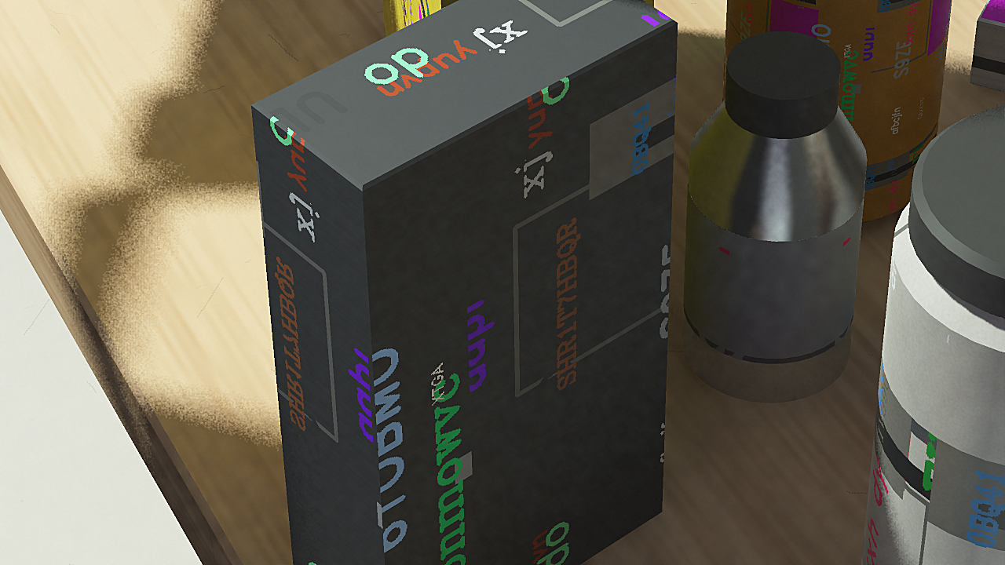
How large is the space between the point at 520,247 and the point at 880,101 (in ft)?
0.63

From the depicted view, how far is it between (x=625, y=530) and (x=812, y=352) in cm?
7.7

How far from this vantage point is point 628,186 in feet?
2.25

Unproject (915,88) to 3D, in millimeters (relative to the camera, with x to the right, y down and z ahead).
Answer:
(119, -56, 828)

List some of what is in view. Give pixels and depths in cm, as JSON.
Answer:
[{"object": "bottle", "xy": [773, 225], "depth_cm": 76.1}]

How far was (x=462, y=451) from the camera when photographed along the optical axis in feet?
2.28

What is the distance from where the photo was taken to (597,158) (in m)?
0.67

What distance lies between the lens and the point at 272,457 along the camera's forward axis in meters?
0.79

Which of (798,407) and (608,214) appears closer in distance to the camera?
(608,214)

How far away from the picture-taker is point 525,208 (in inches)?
26.05

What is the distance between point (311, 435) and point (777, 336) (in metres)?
0.15

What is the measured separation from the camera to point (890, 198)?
0.85 m

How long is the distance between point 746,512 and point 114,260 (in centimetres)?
21.0

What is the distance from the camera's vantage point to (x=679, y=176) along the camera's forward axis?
879 millimetres

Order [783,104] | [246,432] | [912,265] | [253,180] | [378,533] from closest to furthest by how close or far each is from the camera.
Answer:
[912,265], [378,533], [783,104], [246,432], [253,180]

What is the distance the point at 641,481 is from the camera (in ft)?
2.48

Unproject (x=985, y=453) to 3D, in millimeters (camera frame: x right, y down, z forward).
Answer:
(109, 39, 649)

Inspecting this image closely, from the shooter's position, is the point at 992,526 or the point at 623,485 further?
the point at 623,485
